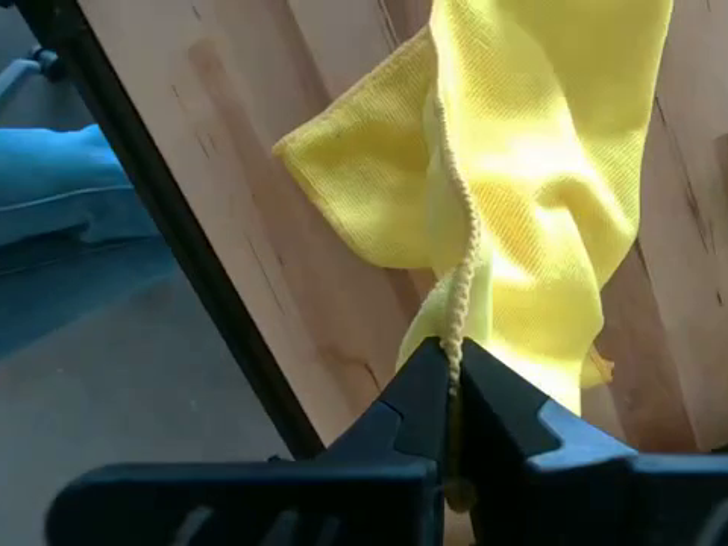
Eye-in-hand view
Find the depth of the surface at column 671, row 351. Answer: ~11.5in.
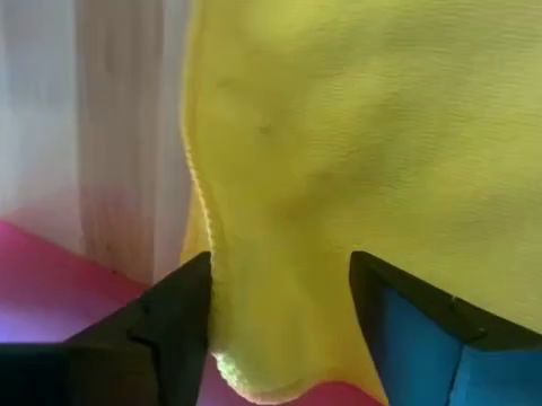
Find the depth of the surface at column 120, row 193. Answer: ~6.4in.
